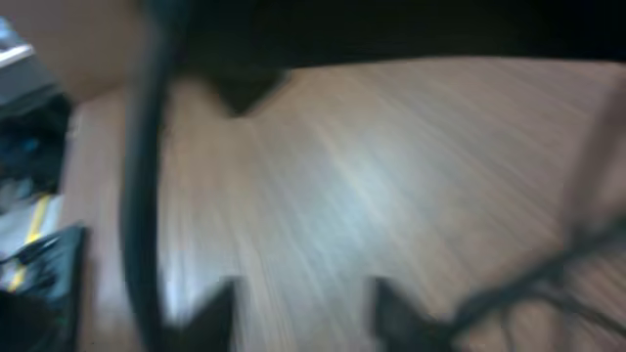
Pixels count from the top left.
Which is the closer of the two, the spot at (620, 170) or the spot at (573, 85)? spot at (620, 170)
The spot at (387, 176) and the spot at (178, 104): which of them is farther from the lens? spot at (178, 104)
Estimate the camera's range to the spot at (243, 314). [millimetres] Digits only. 322
